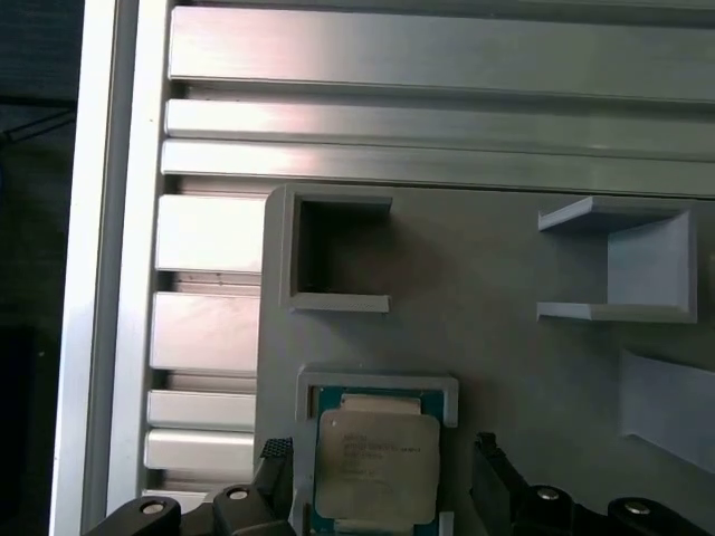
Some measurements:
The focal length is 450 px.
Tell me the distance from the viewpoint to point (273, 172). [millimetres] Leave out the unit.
182
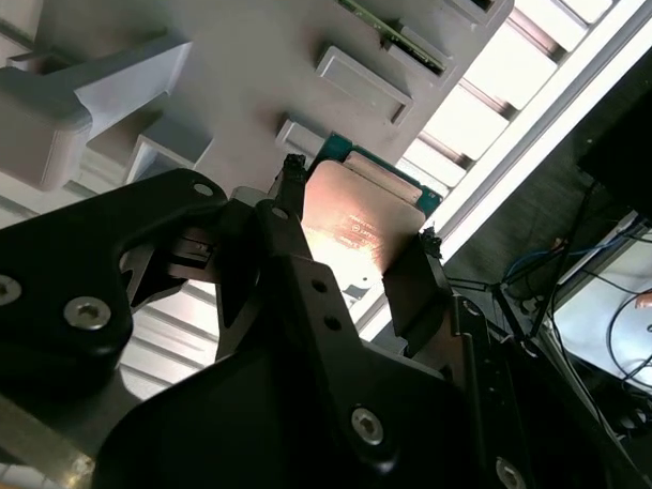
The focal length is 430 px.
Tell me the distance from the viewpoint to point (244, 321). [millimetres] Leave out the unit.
95
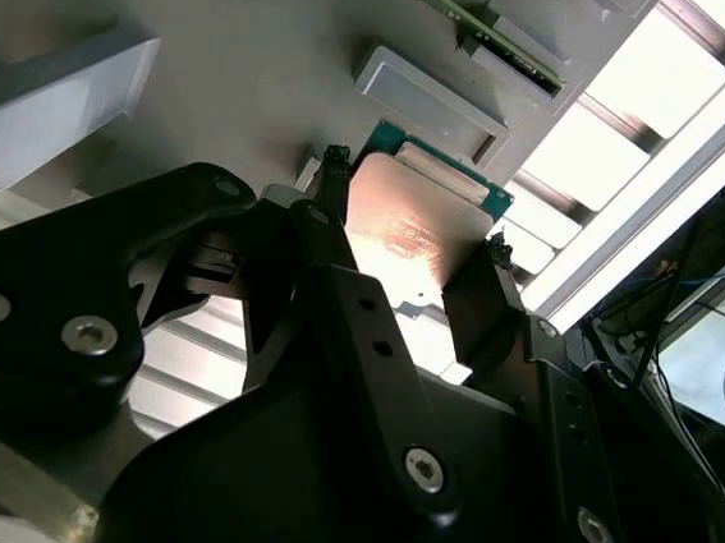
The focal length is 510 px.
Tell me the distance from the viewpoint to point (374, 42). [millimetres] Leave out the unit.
178
